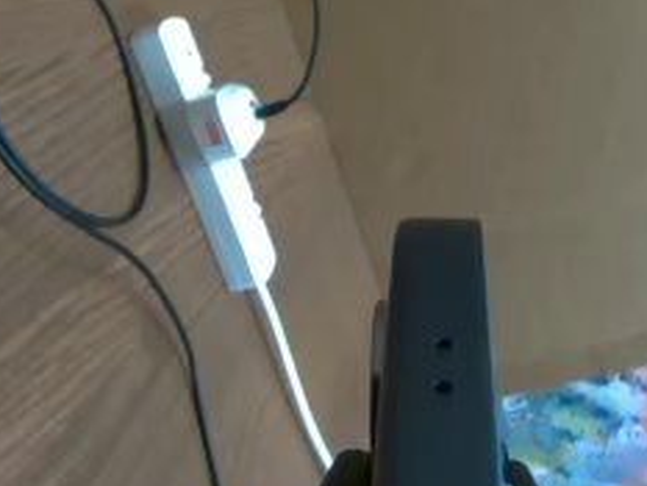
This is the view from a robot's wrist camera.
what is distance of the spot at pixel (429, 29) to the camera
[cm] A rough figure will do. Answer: 98
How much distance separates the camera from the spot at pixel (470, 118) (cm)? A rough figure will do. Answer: 100
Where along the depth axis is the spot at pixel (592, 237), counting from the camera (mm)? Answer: 1021
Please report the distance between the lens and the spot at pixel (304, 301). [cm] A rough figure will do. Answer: 85
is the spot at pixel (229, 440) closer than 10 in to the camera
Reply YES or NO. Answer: NO
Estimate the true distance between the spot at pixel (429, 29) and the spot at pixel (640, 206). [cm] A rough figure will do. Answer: 31
